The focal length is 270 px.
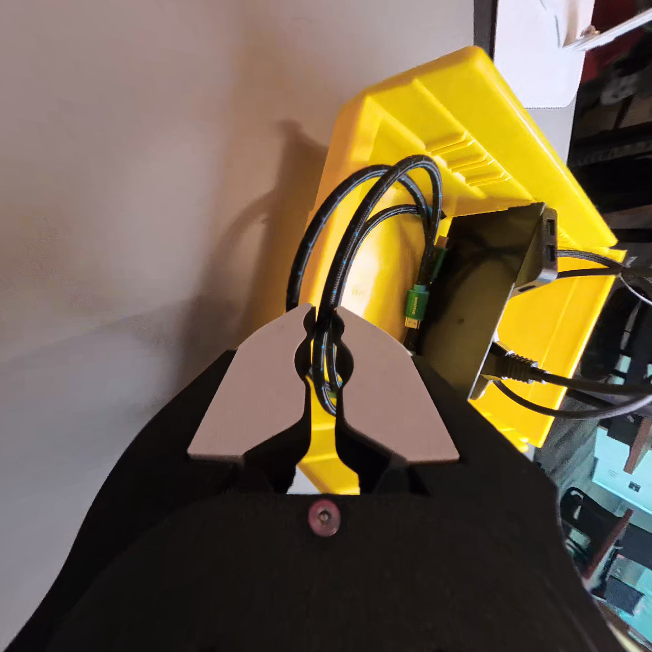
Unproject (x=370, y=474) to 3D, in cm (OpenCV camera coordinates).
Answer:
(1.2, 3.9, 7.2)

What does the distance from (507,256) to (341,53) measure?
184 mm

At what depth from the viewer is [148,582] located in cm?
4.1

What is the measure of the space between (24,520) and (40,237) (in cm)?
16.4

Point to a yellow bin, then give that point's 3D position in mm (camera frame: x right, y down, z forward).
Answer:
(458, 106), at (64, -107, 133)

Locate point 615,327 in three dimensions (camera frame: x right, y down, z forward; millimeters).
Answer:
(1633, 9, 1543)

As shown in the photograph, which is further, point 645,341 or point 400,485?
point 645,341

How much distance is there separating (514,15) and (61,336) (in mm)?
424

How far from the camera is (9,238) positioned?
5.05 inches

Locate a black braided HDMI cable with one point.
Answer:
[350, 236]

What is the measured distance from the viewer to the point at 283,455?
0.069 m

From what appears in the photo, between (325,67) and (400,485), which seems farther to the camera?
(325,67)

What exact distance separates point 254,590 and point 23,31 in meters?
0.213

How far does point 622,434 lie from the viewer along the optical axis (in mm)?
1389

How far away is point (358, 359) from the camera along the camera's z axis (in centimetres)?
9.3

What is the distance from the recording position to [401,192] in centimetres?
21.7

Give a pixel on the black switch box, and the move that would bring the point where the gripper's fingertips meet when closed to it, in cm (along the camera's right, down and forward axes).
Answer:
(494,268), offset (13.6, -3.8, 7.5)

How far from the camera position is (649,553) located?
2222mm

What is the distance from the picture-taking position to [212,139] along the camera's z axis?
158mm

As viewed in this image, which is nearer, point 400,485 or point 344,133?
point 400,485
